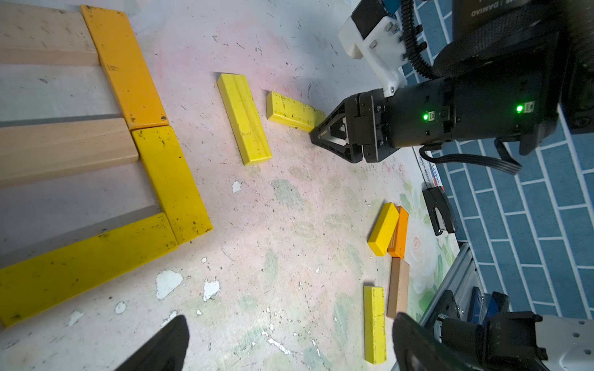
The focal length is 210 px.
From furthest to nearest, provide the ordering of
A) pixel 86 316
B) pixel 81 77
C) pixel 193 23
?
1. pixel 193 23
2. pixel 81 77
3. pixel 86 316

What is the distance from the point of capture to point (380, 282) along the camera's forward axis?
328mm

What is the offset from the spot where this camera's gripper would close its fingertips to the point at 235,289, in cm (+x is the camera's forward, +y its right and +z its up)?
(10.2, -5.2, -3.0)

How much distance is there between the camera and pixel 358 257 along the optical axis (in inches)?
12.06

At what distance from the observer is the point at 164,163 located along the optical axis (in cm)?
16.8

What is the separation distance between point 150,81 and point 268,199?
14.3cm

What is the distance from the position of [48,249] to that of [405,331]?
20.9cm

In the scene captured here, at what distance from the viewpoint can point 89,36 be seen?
0.155 m

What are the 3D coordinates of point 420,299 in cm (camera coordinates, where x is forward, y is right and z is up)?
(38.8, 24.4, -17.6)

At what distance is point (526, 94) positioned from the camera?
0.139m

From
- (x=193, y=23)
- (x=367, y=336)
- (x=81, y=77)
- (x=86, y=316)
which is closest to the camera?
(x=86, y=316)

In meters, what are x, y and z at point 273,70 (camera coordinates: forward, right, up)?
(0.271, -0.023, 0.155)

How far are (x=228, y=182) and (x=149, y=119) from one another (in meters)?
0.080

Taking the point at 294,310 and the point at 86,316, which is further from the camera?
the point at 294,310

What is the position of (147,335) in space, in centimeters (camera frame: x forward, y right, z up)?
(15.4, -10.6, -9.5)

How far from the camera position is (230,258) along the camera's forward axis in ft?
0.652

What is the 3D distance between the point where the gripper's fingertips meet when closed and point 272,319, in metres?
0.136

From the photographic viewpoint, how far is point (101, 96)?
164 millimetres

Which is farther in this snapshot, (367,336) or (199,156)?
(367,336)

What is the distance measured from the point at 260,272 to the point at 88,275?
0.429 ft

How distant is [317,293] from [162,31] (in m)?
0.305

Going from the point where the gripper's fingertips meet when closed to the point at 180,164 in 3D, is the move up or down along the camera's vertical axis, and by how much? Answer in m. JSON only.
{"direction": "up", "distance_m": 0.078}

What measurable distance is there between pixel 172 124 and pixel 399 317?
214mm

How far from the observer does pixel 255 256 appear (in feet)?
0.703

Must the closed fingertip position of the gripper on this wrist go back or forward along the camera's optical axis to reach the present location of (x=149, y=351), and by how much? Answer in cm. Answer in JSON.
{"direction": "back", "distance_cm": 2.5}

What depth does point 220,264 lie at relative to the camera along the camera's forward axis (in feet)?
0.633

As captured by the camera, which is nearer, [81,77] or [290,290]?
[81,77]
